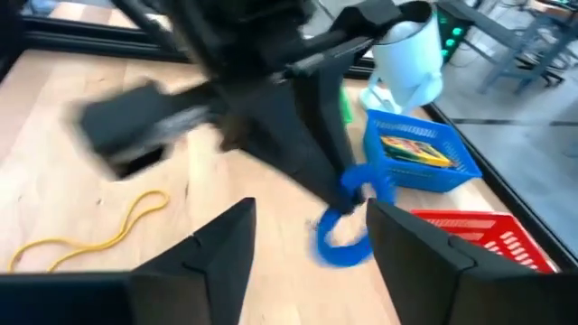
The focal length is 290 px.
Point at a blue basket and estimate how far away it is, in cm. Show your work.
Position in the image: (414, 175)
Opposite edges: (364, 144), (475, 163)
Size in pixels = √((475 - 364)² + (163 - 144)²) = 113 px
Actual size ≈ 16.0 cm
Distance = focal length × actual size / size in pixels = 290 × 16.0 / 113 = 41.1 cm
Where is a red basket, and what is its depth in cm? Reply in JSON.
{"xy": [490, 229], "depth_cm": 37.3}
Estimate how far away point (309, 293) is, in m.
0.293
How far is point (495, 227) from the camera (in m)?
0.371
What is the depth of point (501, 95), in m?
3.041
